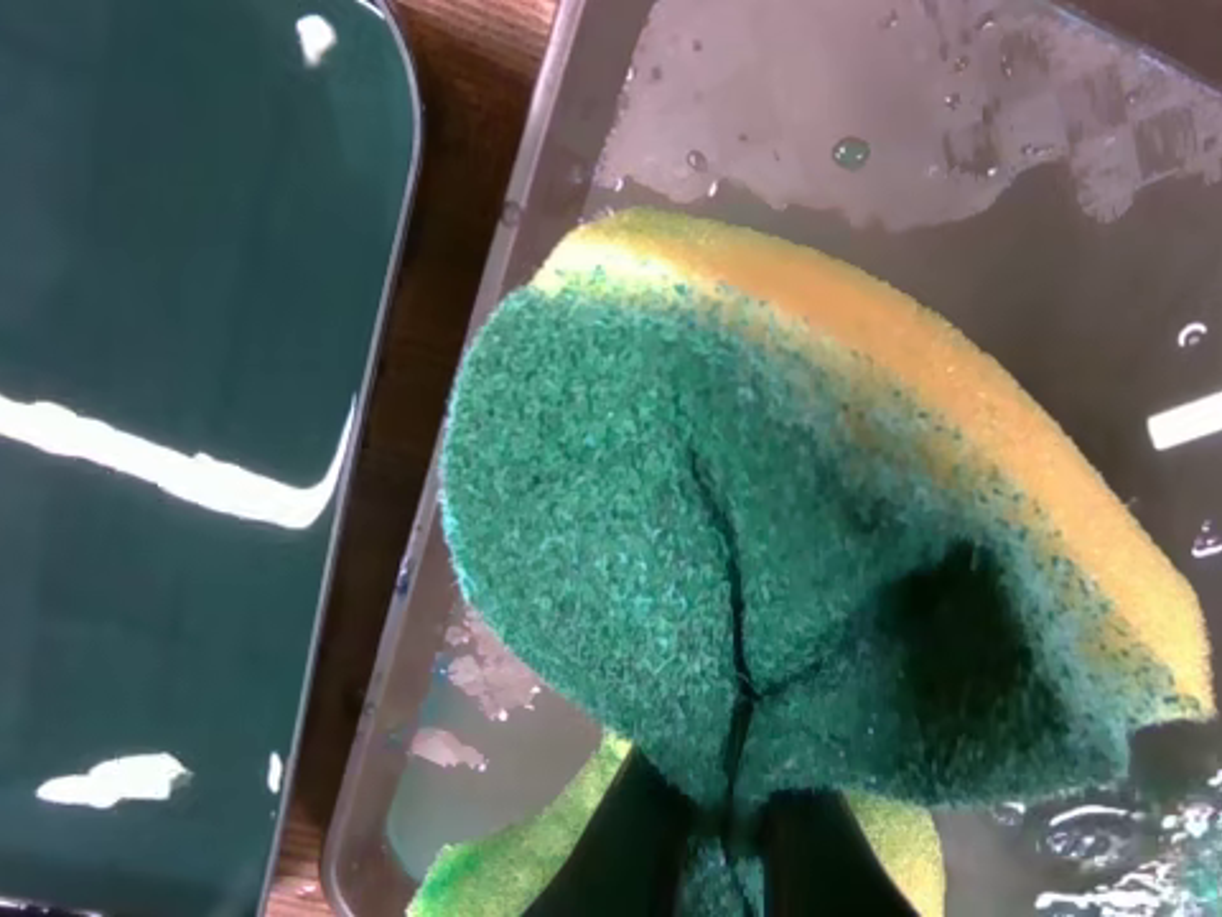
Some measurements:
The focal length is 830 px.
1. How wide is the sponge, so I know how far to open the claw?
About 6.8 centimetres
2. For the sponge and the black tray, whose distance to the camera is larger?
The black tray
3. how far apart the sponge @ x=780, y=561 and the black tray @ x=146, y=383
About 15.6 centimetres
